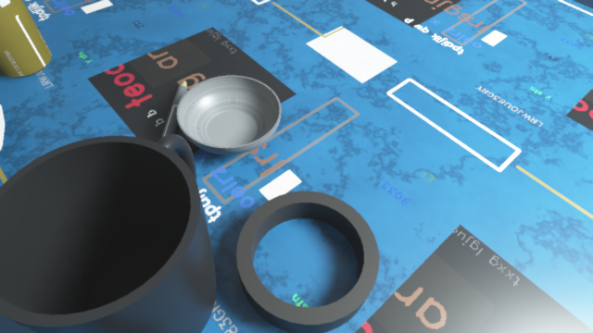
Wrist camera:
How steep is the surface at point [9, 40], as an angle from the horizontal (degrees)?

90

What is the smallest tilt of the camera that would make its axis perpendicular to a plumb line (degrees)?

53

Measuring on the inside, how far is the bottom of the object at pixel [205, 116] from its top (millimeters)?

25

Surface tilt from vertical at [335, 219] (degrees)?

0

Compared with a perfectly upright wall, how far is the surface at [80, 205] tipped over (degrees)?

2

